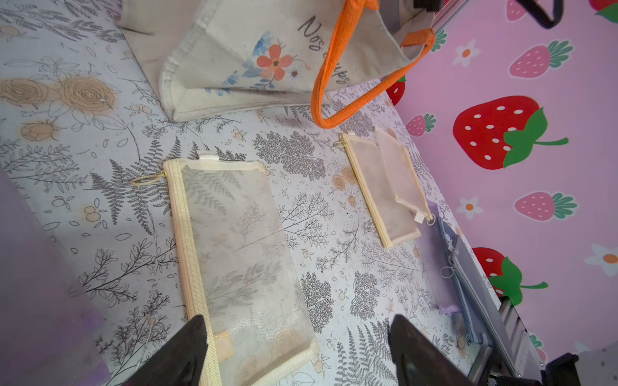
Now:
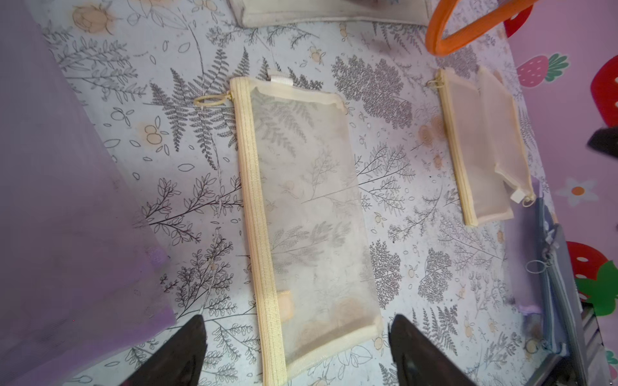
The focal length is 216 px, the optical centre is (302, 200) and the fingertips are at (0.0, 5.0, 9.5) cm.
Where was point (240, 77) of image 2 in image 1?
[172, 159]
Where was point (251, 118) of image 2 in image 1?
[183, 189]
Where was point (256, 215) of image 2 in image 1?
[190, 268]
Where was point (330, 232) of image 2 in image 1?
[263, 272]
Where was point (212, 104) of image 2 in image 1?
[148, 182]
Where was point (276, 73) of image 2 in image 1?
[204, 152]
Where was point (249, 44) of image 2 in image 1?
[180, 134]
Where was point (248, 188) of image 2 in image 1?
[182, 246]
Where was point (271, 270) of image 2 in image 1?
[207, 314]
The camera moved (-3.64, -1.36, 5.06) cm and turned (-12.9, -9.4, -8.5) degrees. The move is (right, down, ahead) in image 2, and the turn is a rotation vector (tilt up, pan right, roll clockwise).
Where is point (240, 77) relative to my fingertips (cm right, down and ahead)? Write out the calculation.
Match in image 1: (172, 159)
Lens distortion: small
With the camera's turn undone = (172, 159) rotated by (12.9, 9.4, 8.5) degrees = (219, 94)
Shift in x = 219 - 240 = -21 px
Pixels from centre = 219 - 302 = -83 px
Depth = (focal length * move right - pixels from centre * move ahead) / shift = (216 * (-3.64) - (-83) * 5.06) / (-21) = (-786.24 - (-419.98)) / (-21) = -366.26 / (-21) = 17.4 cm
Right of the camera: about -5.0 cm
Down from the camera: about -9.3 cm
Offset = (right, down, depth) - fingertips = (-5.0, -9.3, 17.4) - (0.0, 5.0, 9.5) = (-5.0, -14.3, 7.9) cm
Is that point where the fingertips would close? no
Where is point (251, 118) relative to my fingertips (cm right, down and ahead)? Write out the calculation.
Match in image 1: (183, 189)
Lens distortion: small
With the camera's turn undone = (183, 189) rotated by (12.9, 9.4, 8.5) degrees = (228, 127)
Shift in x = 228 - 251 = -23 px
Pixels from centre = 228 - 302 = -74 px
Depth = (focal length * move right - pixels from centre * move ahead) / shift = (216 * (-3.64) - (-74) * 5.06) / (-23) = (-786.24 - (-374.44)) / (-23) = -411.8 / (-23) = 17.9 cm
Right of the camera: about -4.2 cm
Down from the camera: about -6.3 cm
Offset = (right, down, depth) - fingertips = (-4.2, -6.3, 17.9) - (0.0, 5.0, 9.5) = (-4.2, -11.3, 8.4) cm
Is that point where the fingertips would close? no
